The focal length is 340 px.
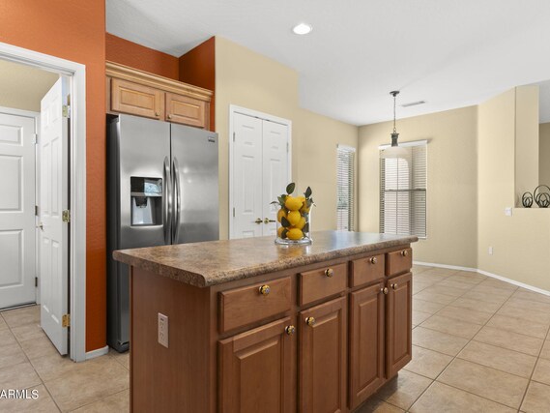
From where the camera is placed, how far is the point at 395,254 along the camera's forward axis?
6.92ft

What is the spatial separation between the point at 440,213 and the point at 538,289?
2.02 meters

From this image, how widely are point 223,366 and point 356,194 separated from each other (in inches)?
255

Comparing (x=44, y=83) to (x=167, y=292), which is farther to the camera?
(x=44, y=83)

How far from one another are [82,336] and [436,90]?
17.1 ft

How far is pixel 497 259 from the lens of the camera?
5302 mm

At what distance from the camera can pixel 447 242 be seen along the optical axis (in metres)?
6.14

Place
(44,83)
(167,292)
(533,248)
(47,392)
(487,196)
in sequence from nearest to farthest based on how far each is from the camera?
1. (167,292)
2. (47,392)
3. (44,83)
4. (533,248)
5. (487,196)

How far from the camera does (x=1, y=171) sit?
12.2ft

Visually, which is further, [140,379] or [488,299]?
[488,299]

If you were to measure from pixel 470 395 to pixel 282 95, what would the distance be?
3413 millimetres

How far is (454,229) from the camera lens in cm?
605

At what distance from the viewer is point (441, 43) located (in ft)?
11.5

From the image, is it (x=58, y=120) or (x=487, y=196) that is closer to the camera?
(x=58, y=120)

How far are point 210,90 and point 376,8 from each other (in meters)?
1.68

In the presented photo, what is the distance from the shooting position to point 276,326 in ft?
4.45

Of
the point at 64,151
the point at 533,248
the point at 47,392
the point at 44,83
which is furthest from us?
the point at 533,248

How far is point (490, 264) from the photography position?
17.9 ft

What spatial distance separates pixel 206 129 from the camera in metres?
3.45

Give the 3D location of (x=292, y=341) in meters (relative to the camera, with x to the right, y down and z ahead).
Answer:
(0.07, 0.56, 1.43)

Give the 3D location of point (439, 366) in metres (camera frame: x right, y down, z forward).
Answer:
(1.20, 1.16, 2.50)

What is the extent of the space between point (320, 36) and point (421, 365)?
3062 mm

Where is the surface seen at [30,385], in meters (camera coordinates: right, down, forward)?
(-1.57, 1.15, 2.22)
